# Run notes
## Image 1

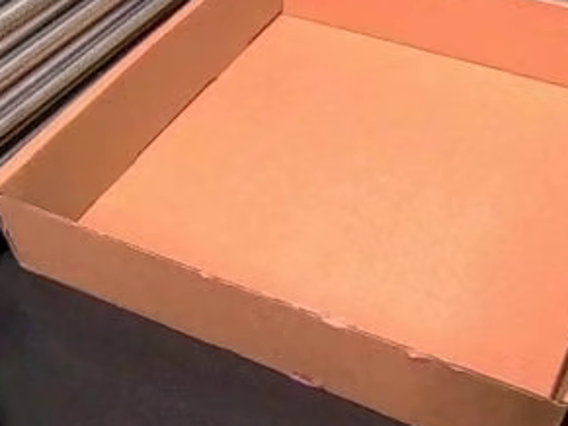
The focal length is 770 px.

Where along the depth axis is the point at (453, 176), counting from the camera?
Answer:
31.0 cm, roughly.
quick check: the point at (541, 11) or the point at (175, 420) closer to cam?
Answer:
The point at (175, 420) is the nearer one.
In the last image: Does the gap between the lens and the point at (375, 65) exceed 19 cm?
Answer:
yep
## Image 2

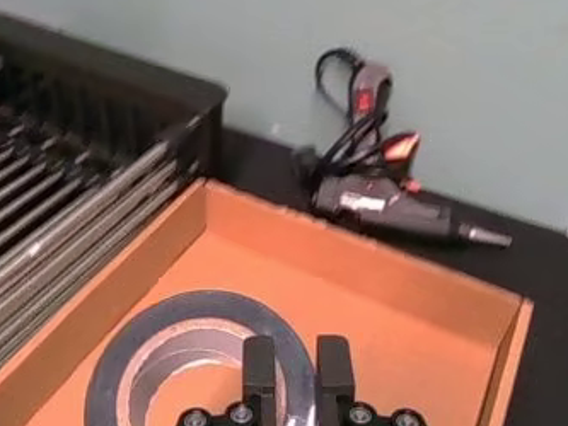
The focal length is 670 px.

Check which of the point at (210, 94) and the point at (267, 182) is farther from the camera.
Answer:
The point at (267, 182) lies farther out.
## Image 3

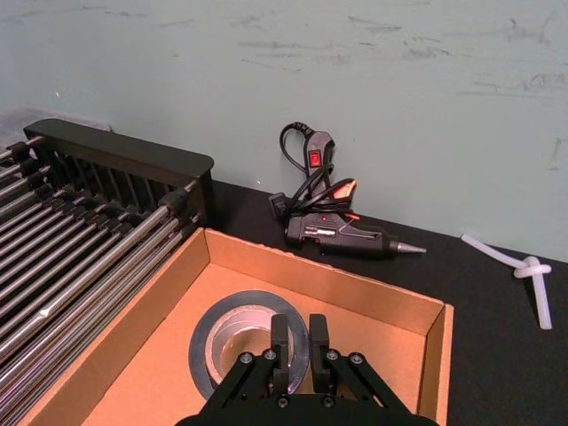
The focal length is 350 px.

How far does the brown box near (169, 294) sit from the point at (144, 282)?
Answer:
Roughly 2.2 cm.
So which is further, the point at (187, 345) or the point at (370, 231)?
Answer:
The point at (370, 231), I'd say.
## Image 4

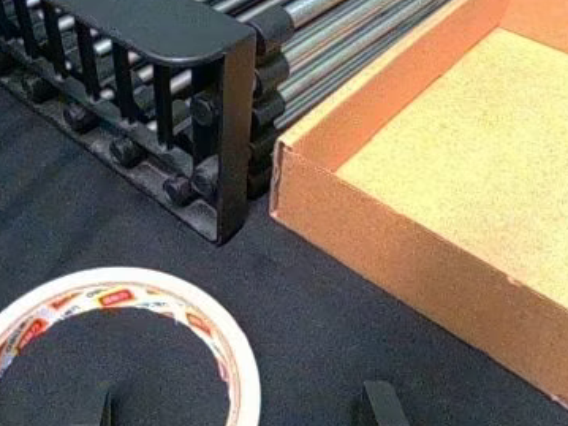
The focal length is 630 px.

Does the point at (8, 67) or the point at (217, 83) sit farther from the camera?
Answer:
The point at (8, 67) lies farther out.
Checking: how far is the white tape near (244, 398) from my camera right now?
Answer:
About 18.1 cm.
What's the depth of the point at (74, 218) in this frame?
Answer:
The depth is 23.9 cm.
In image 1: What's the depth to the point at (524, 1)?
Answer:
The camera is 33.8 cm from the point at (524, 1).
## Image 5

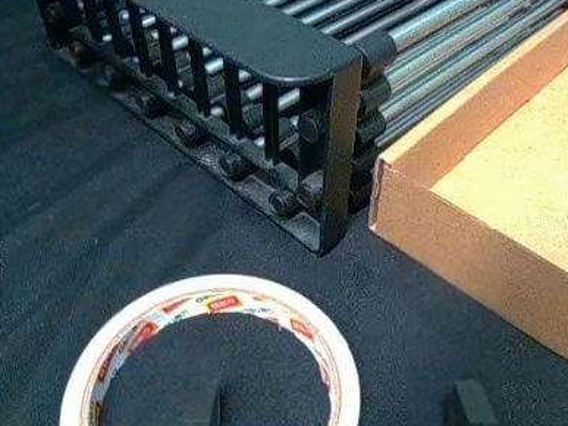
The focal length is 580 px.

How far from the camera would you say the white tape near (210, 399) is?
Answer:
Roughly 17.7 cm from the viewpoint.
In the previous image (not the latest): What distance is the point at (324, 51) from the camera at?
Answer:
The camera is 24.0 cm from the point at (324, 51).
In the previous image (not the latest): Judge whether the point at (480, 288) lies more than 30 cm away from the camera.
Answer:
nope
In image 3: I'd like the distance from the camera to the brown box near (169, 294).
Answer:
Roughly 26.9 cm from the viewpoint.
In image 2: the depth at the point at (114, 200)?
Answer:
I'd say 36.3 cm.
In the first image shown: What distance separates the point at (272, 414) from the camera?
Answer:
I'd say 23.6 cm.
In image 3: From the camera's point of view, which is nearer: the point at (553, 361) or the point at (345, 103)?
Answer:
The point at (553, 361).
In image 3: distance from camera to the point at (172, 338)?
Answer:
Around 25.6 cm.
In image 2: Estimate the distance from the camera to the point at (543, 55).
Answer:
It's about 38.9 cm away.
